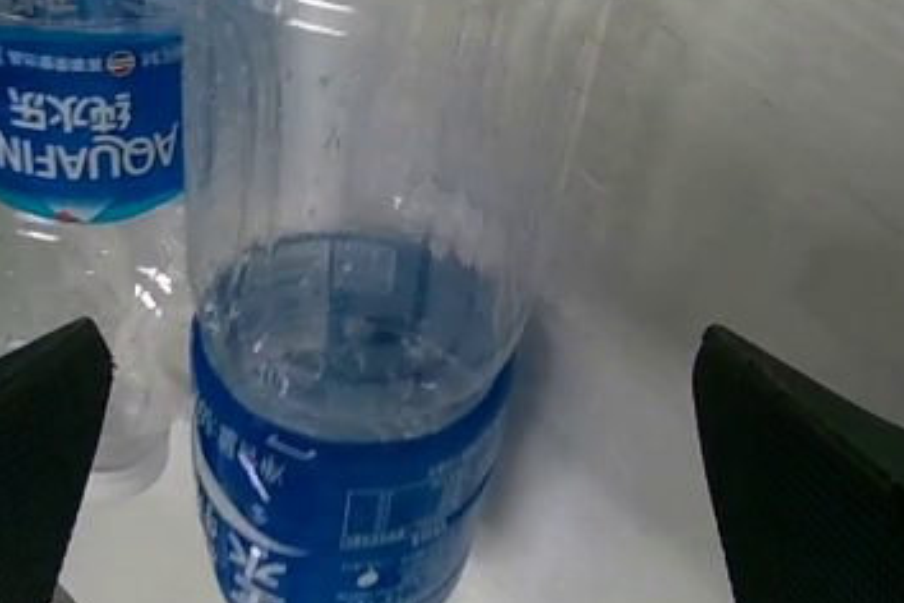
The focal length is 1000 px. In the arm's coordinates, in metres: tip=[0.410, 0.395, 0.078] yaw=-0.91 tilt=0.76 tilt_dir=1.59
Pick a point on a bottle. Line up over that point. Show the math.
Bottle: pixel (330, 374)
Where the gripper would land: (592, 207)
Error right in the image ~ -0.021 m
Error up in the image ~ -0.019 m
Image right, in the arm's axes = (cos(yaw), sin(yaw)) = (cos(-0.91), sin(-0.91)) = (0.614, -0.790)
Image up, in the arm's axes = (-sin(yaw), cos(yaw)) = (0.790, 0.614)
Move = error right * image right + error up * image up = -0.021 * (0.614, -0.790) + (-0.019) * (0.790, 0.614) = (-0.028, 0.005) m
Goal = tip + move = (0.410, 0.395) + (-0.028, 0.005) = (0.382, 0.400) m
Distance to move = sqrt((-0.028)**2 + 0.005**2) = 0.028 m
Lined up before moving (within 0.02 m)? 0.028 >= 0.02, so no
